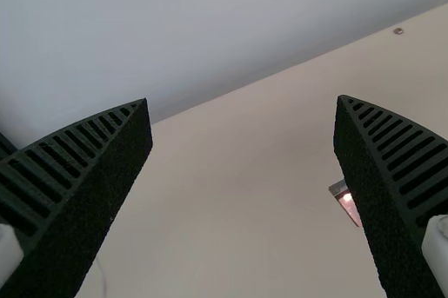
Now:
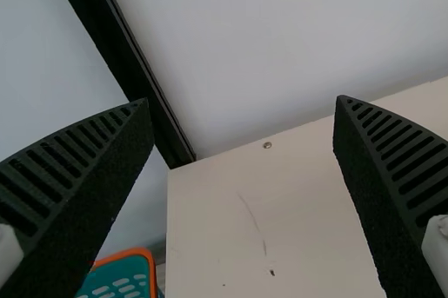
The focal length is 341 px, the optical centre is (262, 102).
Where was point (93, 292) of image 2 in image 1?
out of view
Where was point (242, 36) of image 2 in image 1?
[70, 8]
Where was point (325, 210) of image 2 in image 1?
[188, 229]
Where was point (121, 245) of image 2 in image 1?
out of view
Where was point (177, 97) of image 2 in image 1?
out of view
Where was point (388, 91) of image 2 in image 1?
[271, 71]
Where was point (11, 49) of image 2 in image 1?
out of view
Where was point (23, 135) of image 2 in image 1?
out of view
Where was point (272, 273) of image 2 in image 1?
out of view
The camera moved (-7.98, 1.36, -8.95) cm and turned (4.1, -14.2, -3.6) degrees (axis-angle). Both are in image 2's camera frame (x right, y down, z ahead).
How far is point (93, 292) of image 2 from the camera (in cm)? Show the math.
Same point in image 1: out of view, so can't triangulate
Depth ≈ 52.0 cm
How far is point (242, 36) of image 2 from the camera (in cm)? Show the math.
Same point in image 1: (70, 8)
Lens distortion: small
With the camera's turn undone = (70, 8) rotated by (-4.1, 14.2, 3.6) degrees = (176, 33)
Disparity in x = 176 − 242 = -66 px
Pixels from centre = 176 − 262 = -86 px
Depth = (focal length × move right − pixels from centre × move ahead) / disparity = (341 × (-7.98) − (-86) × (-8.95)) / (-66) = (-2721.18 − 769.7) / (-66) = -3490.88 / (-66) = 52.9 cm
